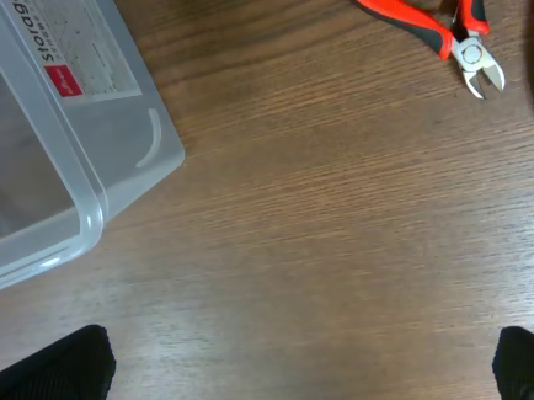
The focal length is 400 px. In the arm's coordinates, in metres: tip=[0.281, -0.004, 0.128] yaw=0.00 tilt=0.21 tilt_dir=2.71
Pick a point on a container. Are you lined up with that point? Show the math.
Container: pixel (47, 140)
Spot straight below the gripper: (350, 179)
Offset right in the image ≈ -0.096 m
Offset up in the image ≈ 0.039 m
Image right, in the arm's axes = (cos(yaw), sin(yaw)) = (cos(0.00), sin(0.00)) = (1.000, 0.000)
Image up, in the arm's axes = (-sin(yaw), cos(yaw)) = (0.000, 1.000)
Move = offset right × image right + offset up × image up = -0.096 × (1.000, 0.000) + 0.039 × (0.000, 1.000) = (-0.096, 0.039) m
New position = tip + move = (0.281, -0.004) + (-0.096, 0.039) = (0.185, 0.035) m
Length of the move = √((-0.096)² + 0.039²) = 0.104 m
Lined up (within 0.02 m)? 0.104 ≥ 0.02, so no
